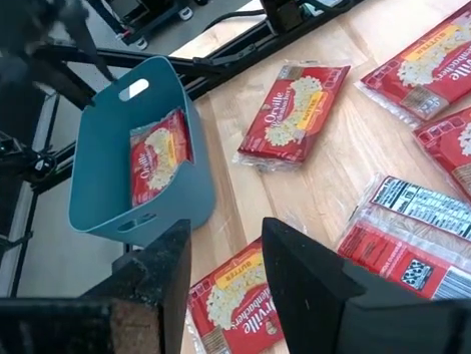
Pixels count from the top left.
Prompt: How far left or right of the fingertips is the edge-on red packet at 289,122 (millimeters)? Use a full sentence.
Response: I need to move sideways to line up with the edge-on red packet at 289,122, and the move is 116 mm right.

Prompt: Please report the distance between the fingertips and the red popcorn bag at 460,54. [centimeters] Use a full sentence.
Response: Measured at the fingertips, my distance to the red popcorn bag at 460,54 is 41.1 cm.

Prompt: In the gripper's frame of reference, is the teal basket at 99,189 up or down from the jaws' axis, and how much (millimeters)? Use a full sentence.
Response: The up/down move of the end effector in its own frame that lines it up with the teal basket at 99,189 is 140 mm down.

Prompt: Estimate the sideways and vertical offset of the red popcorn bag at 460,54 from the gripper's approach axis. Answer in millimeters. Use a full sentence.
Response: The sideways and vertical offset from the gripper's axis to the red popcorn bag at 460,54 is 287 mm right and 57 mm up.

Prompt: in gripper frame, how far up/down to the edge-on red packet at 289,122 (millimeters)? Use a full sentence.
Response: The TCP, moving up or down in the end effector's frame to center on the edge-on red packet at 289,122, needs to go 31 mm down.

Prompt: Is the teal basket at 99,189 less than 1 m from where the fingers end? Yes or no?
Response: yes

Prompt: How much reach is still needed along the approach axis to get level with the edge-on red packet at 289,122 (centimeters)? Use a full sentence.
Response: For the fingertips to be even with the edge-on red packet at 289,122, the arm must advance 33.7 cm.

